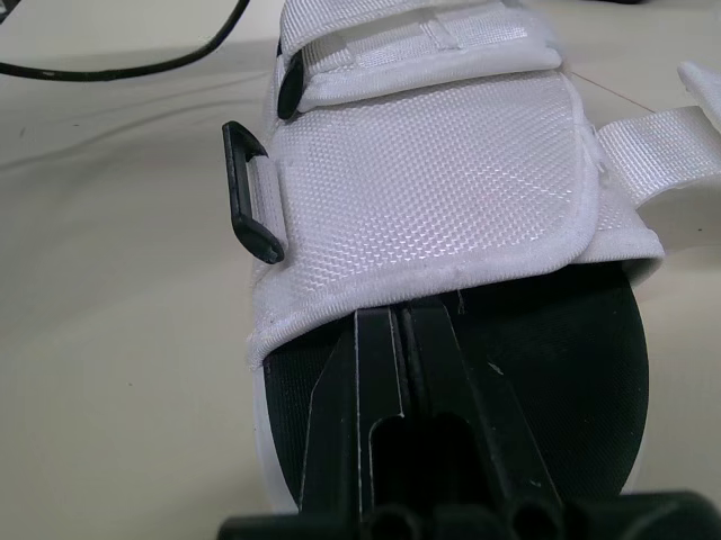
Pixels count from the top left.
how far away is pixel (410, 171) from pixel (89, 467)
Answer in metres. 0.093 meters.
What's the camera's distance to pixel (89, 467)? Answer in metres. 0.088 meters.
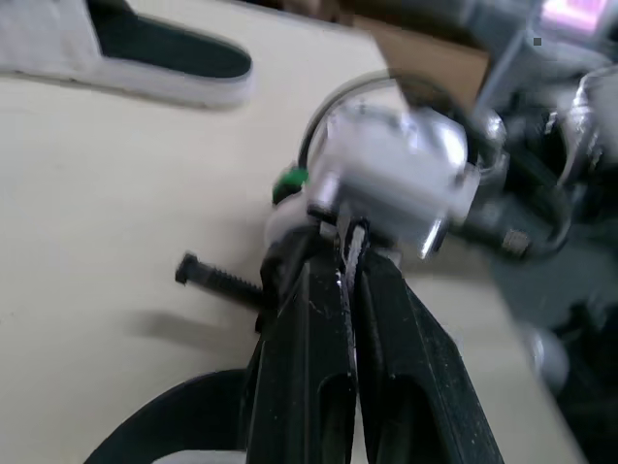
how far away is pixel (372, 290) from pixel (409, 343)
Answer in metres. 0.013 meters.
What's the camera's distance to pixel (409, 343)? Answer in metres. 0.063 meters.
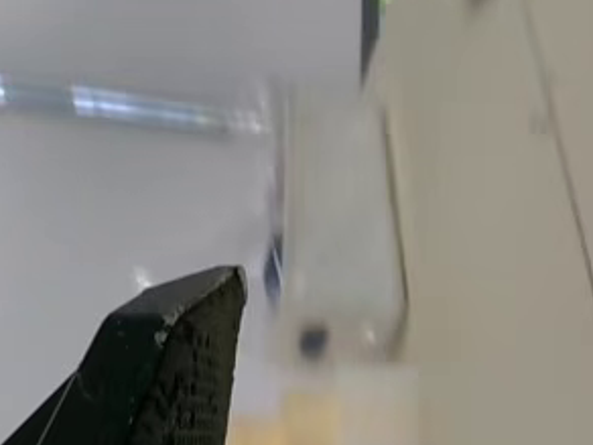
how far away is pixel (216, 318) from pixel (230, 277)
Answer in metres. 0.009 meters.
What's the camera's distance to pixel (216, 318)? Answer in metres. 0.091 meters.
